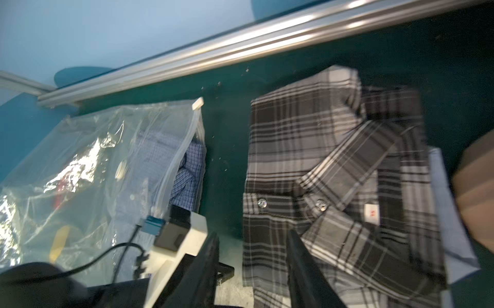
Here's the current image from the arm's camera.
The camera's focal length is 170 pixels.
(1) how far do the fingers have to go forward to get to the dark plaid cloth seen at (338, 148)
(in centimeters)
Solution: 14.6
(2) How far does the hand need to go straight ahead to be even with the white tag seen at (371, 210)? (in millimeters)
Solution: 96
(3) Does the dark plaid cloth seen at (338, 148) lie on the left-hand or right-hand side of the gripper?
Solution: right
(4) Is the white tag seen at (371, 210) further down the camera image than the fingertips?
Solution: no
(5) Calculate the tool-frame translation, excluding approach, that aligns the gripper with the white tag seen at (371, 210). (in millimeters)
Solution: 147 to the right / 66 down
